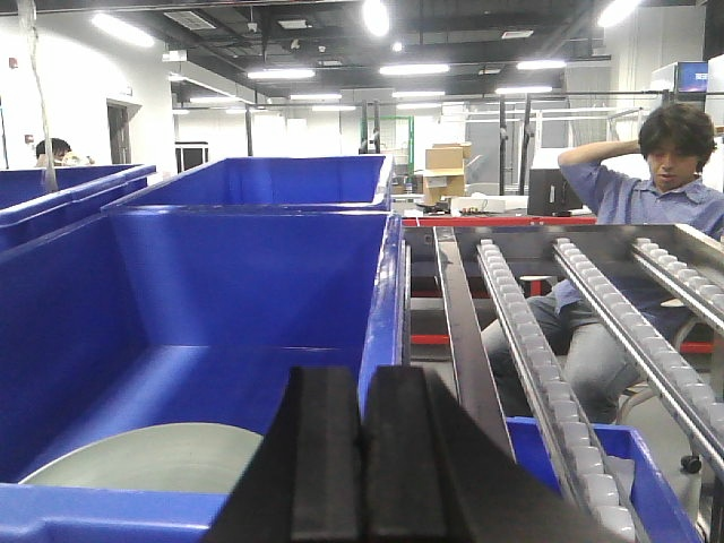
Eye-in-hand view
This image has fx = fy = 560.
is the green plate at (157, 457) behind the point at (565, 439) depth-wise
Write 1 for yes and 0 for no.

0

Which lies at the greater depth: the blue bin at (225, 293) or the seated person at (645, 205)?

The seated person

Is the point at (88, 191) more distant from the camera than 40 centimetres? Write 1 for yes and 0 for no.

1

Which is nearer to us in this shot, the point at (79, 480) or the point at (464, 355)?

The point at (79, 480)

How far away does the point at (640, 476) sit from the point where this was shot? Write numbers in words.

One hundred ten centimetres

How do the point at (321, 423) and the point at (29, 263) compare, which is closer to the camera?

The point at (321, 423)

